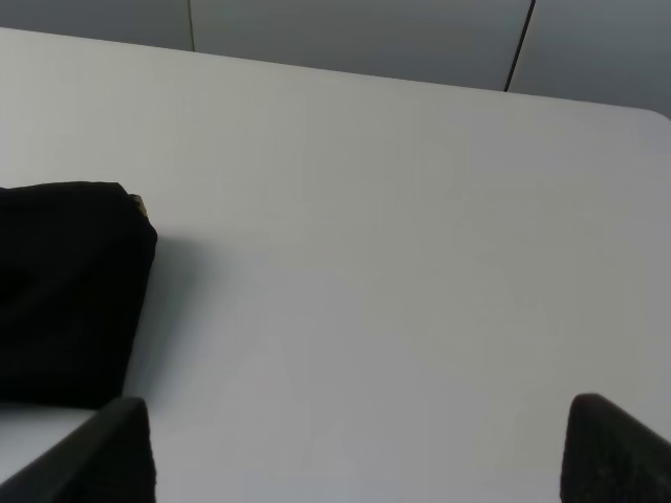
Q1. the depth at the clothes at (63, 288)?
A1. About 37.2 cm

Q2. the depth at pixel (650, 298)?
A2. About 49.2 cm

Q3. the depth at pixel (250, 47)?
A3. About 71.8 cm

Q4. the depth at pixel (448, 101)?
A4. About 64.2 cm

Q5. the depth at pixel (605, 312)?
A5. About 47.9 cm

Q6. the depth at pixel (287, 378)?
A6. About 41.5 cm

